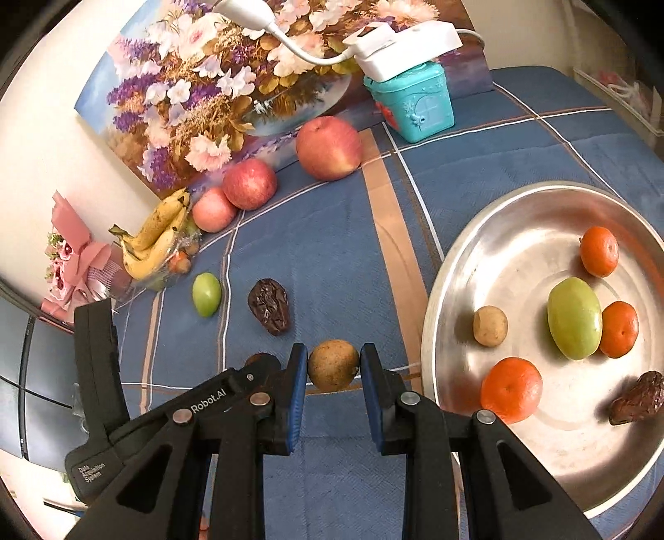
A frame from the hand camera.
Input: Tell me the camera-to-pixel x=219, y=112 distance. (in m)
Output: Pixel x=219, y=112 lies at roughly 0.276 m from the camera.
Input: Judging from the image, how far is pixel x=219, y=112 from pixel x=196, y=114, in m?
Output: A string stretched from pixel x=219, y=112 to pixel x=196, y=114 would measure 0.037 m.
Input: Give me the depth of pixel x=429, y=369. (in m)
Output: In camera coordinates, pixel x=429, y=369 has a depth of 0.129 m.
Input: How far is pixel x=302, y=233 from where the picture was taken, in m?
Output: In this image, the depth of pixel x=302, y=233 is roughly 0.264 m.
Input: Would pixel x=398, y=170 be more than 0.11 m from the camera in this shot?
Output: Yes.
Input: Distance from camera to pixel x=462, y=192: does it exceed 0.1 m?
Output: Yes.
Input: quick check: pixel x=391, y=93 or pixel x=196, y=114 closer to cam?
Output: From the camera's viewpoint, the closer of pixel x=391, y=93 and pixel x=196, y=114 is pixel x=391, y=93.
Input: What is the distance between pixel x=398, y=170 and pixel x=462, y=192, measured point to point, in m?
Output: The Euclidean distance from pixel x=398, y=170 to pixel x=462, y=192 measures 0.075 m.
